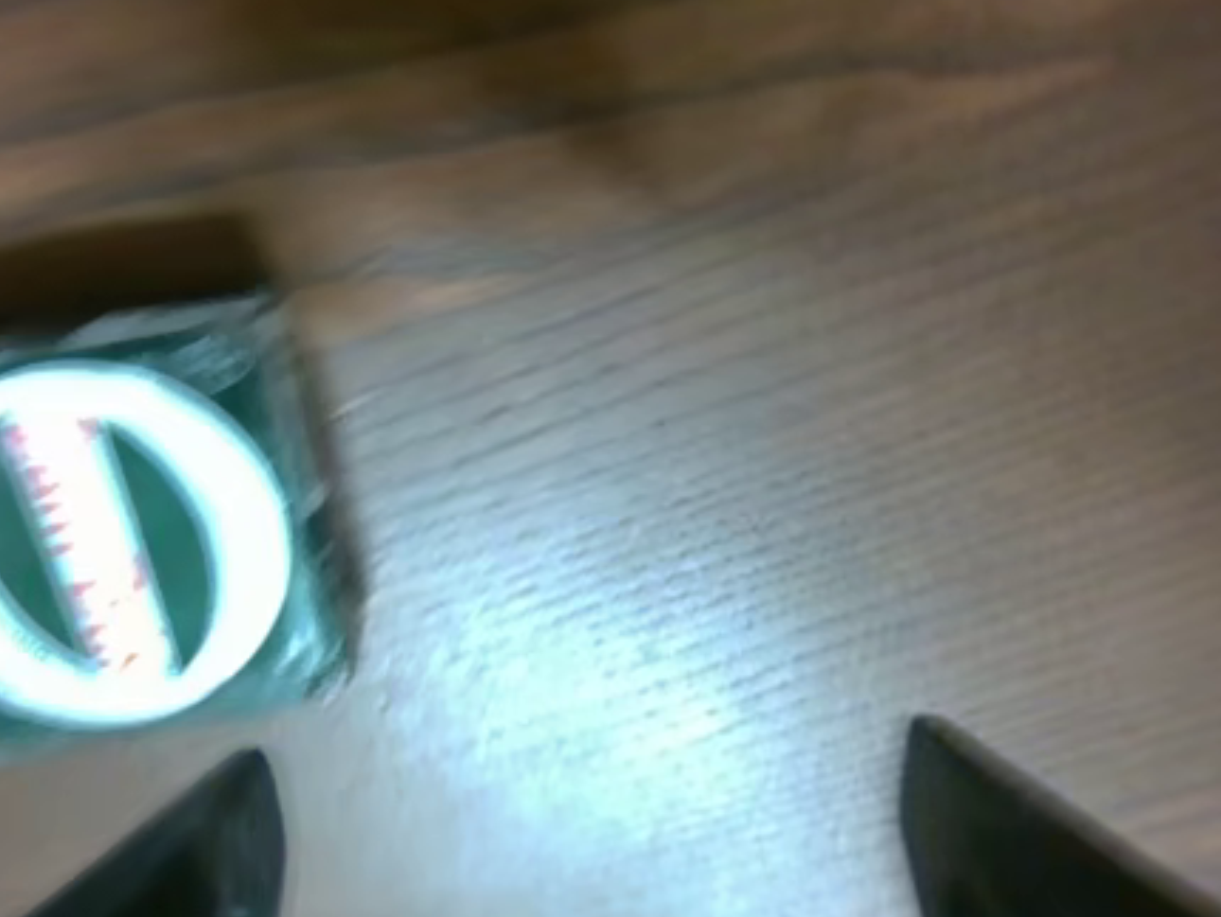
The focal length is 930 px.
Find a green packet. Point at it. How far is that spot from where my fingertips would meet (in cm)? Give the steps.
Where the fingertips would meet: at (563, 817), depth ~ 9.5 cm
Green packet: at (109, 566), depth ~ 12.8 cm
Forward = object depth - fingertip depth = 12.8 - 9.5 = 3.3 cm
Right of the fingertips ~ -6.3 cm
Down from the fingertips ~ -2.3 cm
Total distance = sqrt(forward**2 + right**2 + down**2) = sqrt(3.3**2 + (-6.3)**2 + (-2.3)**2) = 7.5 cm
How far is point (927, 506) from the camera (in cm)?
17.3
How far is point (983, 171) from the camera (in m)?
0.15
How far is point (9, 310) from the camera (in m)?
0.15
